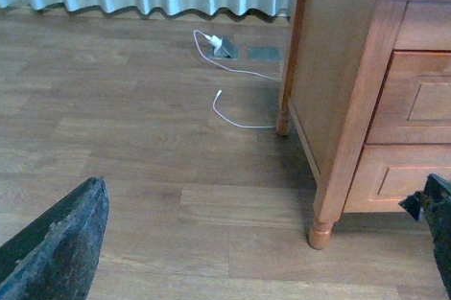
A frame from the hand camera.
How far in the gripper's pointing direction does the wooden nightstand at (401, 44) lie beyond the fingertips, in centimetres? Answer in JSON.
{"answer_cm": 37.5}

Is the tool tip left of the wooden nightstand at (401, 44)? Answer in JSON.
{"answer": true}

